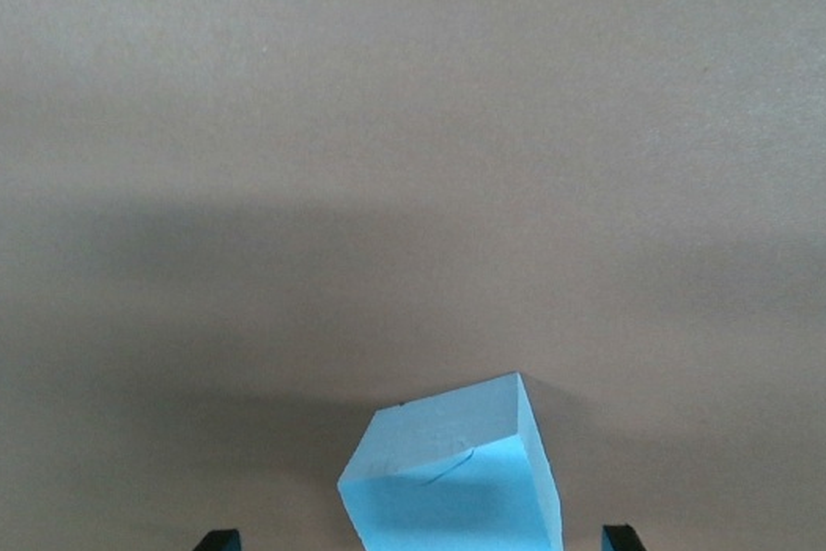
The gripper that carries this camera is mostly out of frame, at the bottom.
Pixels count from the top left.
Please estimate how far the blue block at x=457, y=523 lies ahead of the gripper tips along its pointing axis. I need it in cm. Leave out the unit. 2.2
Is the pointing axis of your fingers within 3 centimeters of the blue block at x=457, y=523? Yes.
